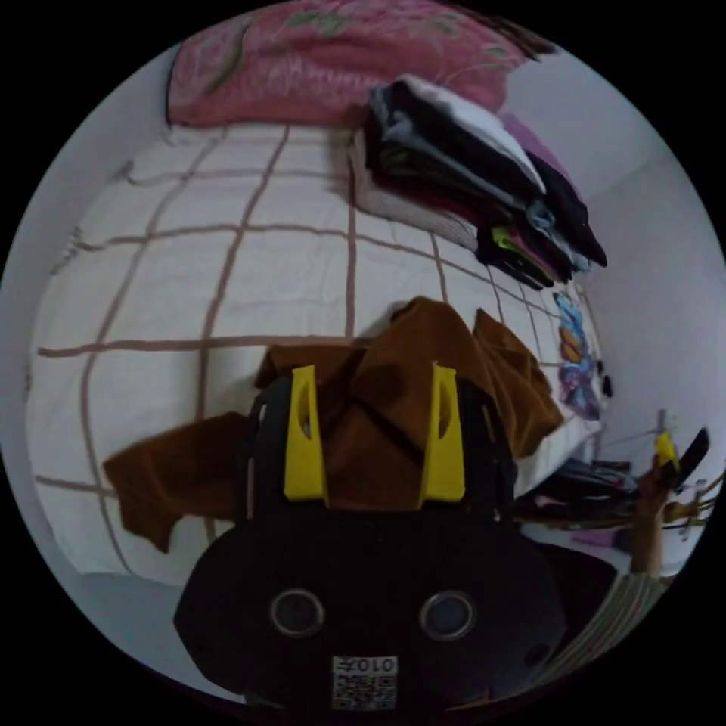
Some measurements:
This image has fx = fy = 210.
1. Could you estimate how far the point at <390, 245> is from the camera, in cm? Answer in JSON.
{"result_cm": 33.1}
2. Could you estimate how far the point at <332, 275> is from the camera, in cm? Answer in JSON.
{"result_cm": 27.9}
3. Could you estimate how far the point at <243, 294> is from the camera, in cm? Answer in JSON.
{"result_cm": 22.8}
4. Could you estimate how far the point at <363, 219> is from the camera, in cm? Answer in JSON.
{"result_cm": 32.3}
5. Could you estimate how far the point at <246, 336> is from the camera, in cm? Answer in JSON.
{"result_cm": 22.2}
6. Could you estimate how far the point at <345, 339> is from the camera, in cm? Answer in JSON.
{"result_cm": 26.8}
